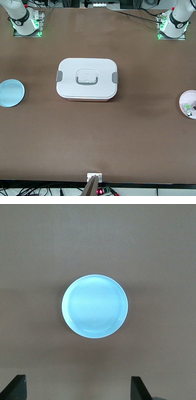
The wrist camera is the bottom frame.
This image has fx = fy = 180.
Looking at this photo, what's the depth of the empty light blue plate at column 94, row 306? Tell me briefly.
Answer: I'd estimate 51.3 centimetres.
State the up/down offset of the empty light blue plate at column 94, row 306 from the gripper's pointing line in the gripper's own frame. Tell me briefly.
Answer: 4.5 centimetres up.
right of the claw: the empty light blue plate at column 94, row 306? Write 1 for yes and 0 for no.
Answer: 1
